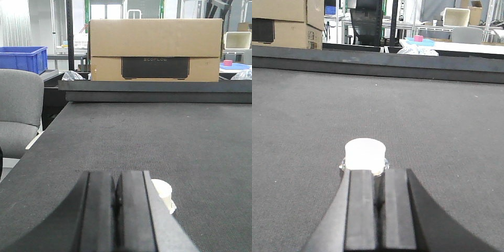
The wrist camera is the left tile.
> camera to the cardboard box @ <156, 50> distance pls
92.1 cm
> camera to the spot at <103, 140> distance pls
60.1 cm
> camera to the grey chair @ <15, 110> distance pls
113.8 cm
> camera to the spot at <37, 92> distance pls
114.2 cm
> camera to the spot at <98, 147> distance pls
56.8 cm
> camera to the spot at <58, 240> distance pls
6.7 cm
